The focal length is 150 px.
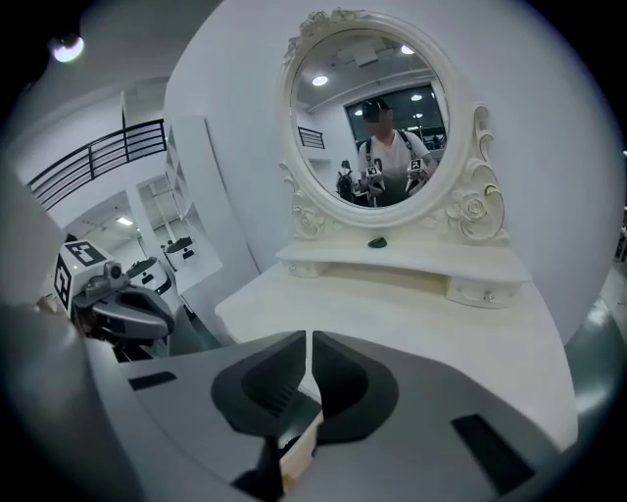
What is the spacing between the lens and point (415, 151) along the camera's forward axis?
0.271 metres

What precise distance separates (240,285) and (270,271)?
0.574 metres

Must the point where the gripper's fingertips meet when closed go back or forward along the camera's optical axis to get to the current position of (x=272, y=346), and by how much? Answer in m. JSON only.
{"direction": "back", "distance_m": 0.027}

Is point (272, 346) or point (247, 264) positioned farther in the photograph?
point (247, 264)

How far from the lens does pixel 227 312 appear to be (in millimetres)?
471

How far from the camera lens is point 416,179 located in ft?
0.983

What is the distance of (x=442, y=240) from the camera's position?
306mm

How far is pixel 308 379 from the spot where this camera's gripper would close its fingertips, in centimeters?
19.6

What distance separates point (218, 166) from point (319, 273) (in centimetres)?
106.3

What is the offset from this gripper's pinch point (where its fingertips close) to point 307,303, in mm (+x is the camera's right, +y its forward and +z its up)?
(-3, 306, -74)

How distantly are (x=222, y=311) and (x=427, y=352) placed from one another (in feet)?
1.983

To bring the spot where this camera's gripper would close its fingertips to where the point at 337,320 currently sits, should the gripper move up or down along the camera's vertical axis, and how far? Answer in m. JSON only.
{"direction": "down", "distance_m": 0.090}

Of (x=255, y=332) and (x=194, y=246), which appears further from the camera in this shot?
(x=194, y=246)

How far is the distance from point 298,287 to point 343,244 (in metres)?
0.210

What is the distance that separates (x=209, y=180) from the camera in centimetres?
83.9

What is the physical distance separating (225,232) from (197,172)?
1.556 ft

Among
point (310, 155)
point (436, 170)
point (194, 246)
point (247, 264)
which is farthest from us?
point (194, 246)

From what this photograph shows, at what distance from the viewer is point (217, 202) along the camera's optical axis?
911 millimetres

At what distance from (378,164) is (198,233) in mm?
1684

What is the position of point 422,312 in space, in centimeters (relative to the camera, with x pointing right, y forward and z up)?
(24.6, 26.8, -11.6)

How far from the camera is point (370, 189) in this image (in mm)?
392

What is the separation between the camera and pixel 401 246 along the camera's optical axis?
0.366 metres

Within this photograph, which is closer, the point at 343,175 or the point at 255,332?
the point at 255,332

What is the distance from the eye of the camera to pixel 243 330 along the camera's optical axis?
1.220 ft

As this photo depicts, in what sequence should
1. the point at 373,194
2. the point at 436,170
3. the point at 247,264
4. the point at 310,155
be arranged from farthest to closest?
the point at 247,264, the point at 310,155, the point at 373,194, the point at 436,170

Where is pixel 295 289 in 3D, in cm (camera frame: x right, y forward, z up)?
(-5.1, 49.1, -10.3)

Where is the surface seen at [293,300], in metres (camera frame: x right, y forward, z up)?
(-0.053, 0.443, -0.127)
